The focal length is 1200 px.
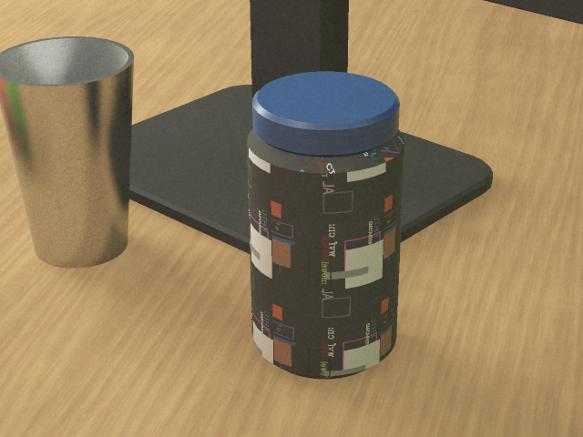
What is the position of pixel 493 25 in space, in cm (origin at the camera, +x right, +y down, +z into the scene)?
(16.5, -15.8, 97.9)

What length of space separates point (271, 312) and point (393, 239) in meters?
0.064

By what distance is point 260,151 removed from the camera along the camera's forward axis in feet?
1.654

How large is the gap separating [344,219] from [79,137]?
0.532ft

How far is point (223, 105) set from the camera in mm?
806

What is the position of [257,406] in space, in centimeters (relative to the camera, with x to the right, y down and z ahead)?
(-1.5, 8.3, 52.7)

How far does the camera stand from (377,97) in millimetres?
508

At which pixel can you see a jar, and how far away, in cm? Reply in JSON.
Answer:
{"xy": [324, 222], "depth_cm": 50.0}

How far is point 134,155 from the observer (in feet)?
2.416

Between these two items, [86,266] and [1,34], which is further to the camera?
[1,34]

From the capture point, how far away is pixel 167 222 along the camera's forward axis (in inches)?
26.76

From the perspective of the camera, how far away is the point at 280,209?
504 mm

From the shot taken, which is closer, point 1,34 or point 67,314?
point 67,314

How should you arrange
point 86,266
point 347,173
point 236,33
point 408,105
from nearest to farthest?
point 347,173
point 86,266
point 408,105
point 236,33

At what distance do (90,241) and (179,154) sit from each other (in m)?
0.126

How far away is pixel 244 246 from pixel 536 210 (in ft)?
0.568

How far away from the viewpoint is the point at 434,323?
1.920 ft

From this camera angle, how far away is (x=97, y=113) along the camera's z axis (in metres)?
0.591
